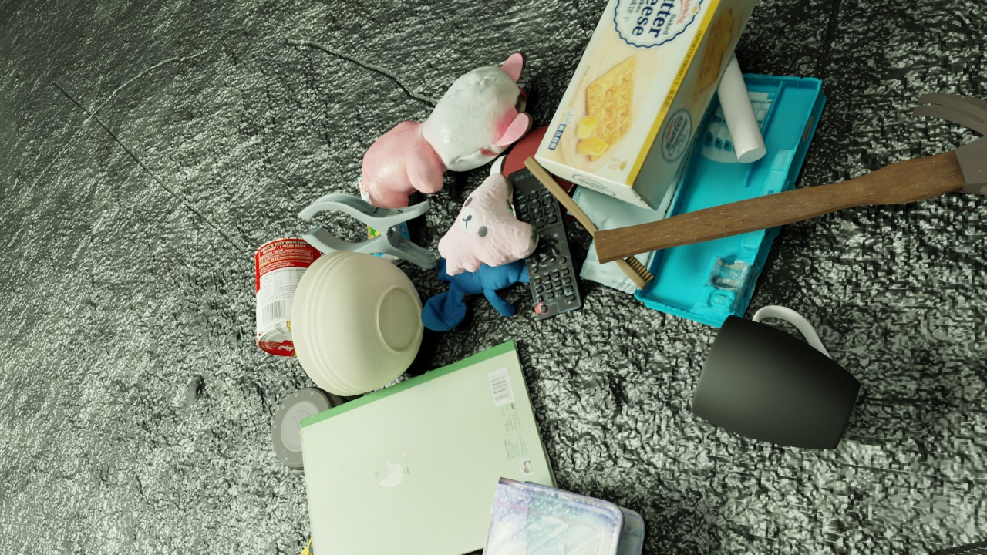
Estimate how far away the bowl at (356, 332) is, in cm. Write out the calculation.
Edges: (356, 252), (356, 395)
True size ≈ 14.4 cm
Size in the image = 395 - 252 = 143 px
Focal length ≈ 710 px
Distance = focal length × true size / size in the image = 710 × 14.4 / 143 = 71.5 cm
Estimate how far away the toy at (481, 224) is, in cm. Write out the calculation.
Edges: (446, 273), (533, 227)
True size ≈ 9.2 cm
Size in the image = √((533 - 446)² + (273 - 227)²) = 98 px
Distance = focal length × true size / size in the image = 710 × 9.2 / 98 = 66.7 cm
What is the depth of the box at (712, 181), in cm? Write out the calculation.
Edges: (777, 75), (679, 315)
True size ≈ 23.4 cm
Size in the image = √((777 - 679)² + (315 - 75)²) = 259 px
Distance = focal length × true size / size in the image = 710 × 23.4 / 259 = 64.1 cm
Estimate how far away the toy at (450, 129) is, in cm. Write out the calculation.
Edges: (362, 183), (523, 67)
True size ≈ 21.5 cm
Size in the image = √((523 - 362)² + (183 - 67)²) = 198 px
Distance = focal length × true size / size in the image = 710 × 21.5 / 198 = 77.1 cm
